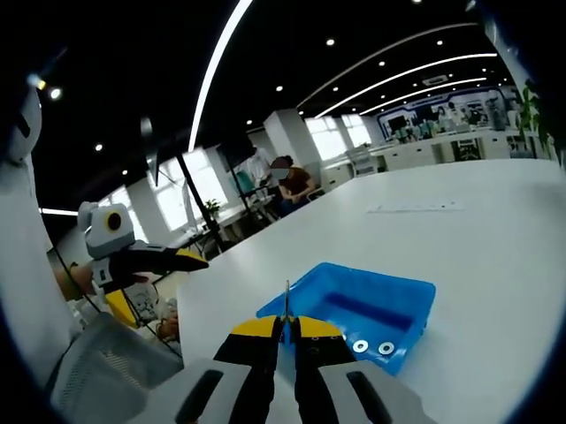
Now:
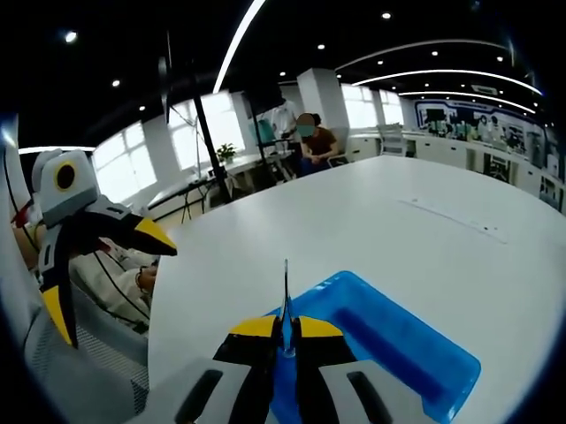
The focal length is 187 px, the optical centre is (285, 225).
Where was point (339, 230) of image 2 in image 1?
[320, 247]
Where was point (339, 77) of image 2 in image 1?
[301, 113]
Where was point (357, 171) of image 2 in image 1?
[333, 198]
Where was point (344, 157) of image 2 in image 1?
[321, 190]
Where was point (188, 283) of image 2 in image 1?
[209, 311]
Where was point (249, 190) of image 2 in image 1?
[239, 239]
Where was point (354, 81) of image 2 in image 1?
[316, 114]
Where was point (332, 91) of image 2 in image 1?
[298, 129]
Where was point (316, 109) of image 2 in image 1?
[286, 151]
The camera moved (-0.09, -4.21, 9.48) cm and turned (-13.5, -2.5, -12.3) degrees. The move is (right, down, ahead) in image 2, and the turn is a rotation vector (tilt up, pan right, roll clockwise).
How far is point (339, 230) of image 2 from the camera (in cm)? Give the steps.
In image 1: (320, 247)
Lens distortion: small
Without the rotation = (320, 247) rotated by (13.5, 2.5, 12.3) degrees = (328, 211)
Disparity in y = 211 - 230 = -19 px
Pixels from centre = 211 - 225 = -14 px
Depth = (focal length * move down - pixels from centre * move ahead) / disparity = (187 * (-4.21) - (-14) * 9.48) / (-19) = (-787.27 - (-132.72)) / (-19) = -654.55 / (-19) = 34.4 cm
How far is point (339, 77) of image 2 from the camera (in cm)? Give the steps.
In image 1: (301, 113)
Lens distortion: too large to triangulate
Estimated depth ~ 360.1 cm
